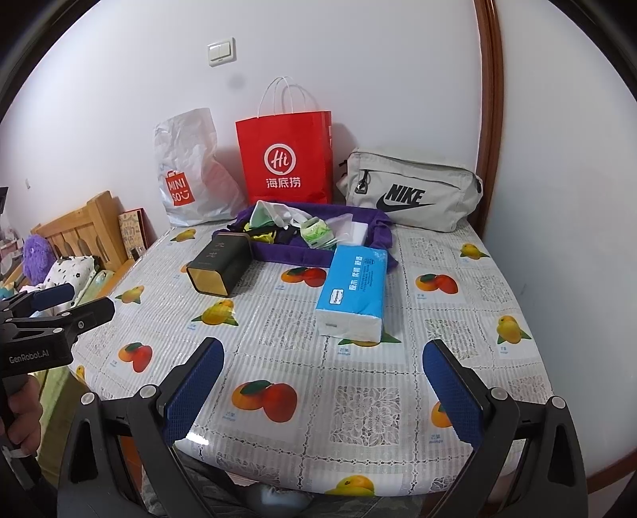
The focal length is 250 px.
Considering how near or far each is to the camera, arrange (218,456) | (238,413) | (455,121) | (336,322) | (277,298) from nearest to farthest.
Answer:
(218,456) < (238,413) < (336,322) < (277,298) < (455,121)

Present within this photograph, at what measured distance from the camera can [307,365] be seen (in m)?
0.31

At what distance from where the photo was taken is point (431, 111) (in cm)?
55.9

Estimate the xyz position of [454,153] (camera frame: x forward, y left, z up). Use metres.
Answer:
(0.626, -0.410, 0.367)

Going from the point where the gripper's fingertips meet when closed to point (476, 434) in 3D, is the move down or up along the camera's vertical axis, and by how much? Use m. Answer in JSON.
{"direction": "down", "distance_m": 0.017}

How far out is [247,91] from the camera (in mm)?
557

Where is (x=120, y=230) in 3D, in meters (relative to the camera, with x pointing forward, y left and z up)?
(0.813, 0.917, 0.184)

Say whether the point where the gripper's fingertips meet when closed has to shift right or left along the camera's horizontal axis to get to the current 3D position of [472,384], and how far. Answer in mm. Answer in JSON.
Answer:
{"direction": "right", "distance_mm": 53}

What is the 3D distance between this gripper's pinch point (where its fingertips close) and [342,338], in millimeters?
220

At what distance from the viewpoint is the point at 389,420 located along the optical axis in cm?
23.7

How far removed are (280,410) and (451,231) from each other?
55.9 centimetres

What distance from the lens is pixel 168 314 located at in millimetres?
377

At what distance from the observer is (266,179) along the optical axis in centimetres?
61.4

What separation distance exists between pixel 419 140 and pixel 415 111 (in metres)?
0.09

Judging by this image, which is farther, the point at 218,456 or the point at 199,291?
the point at 199,291

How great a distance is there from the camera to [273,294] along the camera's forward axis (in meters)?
0.42

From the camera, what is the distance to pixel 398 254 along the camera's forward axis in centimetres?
49.1

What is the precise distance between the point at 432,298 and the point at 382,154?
378 mm

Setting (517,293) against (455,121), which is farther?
(455,121)

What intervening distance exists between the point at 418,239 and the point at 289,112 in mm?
506

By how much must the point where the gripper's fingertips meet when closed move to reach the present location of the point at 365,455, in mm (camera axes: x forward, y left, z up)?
(78, -44, -162)

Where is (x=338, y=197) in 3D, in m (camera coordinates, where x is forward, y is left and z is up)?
(0.722, -0.044, 0.223)

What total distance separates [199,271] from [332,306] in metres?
0.24

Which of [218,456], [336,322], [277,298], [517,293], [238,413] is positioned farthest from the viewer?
[517,293]

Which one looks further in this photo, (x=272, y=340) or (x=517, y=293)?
(x=517, y=293)

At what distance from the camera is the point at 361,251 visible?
0.40 metres

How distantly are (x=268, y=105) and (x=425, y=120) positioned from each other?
46.3cm
